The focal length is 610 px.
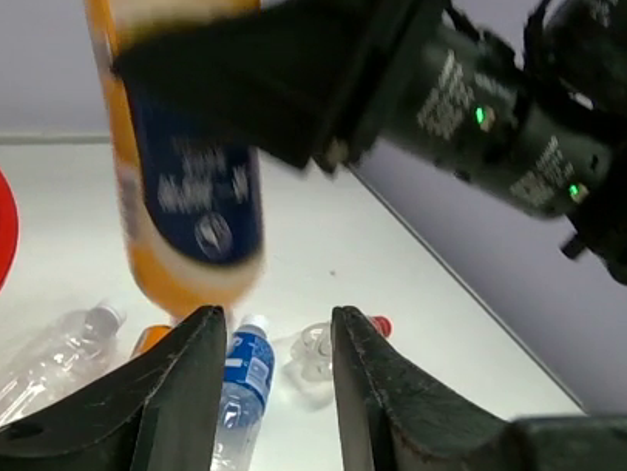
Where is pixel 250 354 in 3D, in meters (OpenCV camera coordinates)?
(-0.058, 0.109, 0.552)

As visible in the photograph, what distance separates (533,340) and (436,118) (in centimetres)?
77.2

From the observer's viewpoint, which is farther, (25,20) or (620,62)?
(25,20)

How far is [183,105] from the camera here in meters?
0.21

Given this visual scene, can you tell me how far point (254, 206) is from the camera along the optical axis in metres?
0.26

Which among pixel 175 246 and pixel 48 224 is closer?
pixel 175 246

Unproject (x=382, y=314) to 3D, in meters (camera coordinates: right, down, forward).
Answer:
(0.089, 0.103, 0.789)

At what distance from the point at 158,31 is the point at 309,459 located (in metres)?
0.46

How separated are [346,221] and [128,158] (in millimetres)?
700

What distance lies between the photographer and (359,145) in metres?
0.22

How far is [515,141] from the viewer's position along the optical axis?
0.803ft

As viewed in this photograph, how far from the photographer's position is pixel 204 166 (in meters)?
0.24

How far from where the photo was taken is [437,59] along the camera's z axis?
224 mm

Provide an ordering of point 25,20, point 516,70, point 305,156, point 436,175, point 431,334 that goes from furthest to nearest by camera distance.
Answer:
point 436,175 → point 431,334 → point 25,20 → point 516,70 → point 305,156

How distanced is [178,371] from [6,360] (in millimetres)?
483

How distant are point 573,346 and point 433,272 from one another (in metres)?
0.23

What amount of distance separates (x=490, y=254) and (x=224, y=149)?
784 mm

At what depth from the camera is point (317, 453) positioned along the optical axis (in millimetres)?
578

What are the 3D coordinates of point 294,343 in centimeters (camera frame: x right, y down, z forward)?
(-2.1, 11.4, 63.6)

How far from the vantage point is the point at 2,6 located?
65.2 cm

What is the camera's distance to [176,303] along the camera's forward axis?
270 mm

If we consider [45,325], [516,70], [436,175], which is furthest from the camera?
[436,175]

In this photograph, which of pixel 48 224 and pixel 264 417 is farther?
pixel 48 224
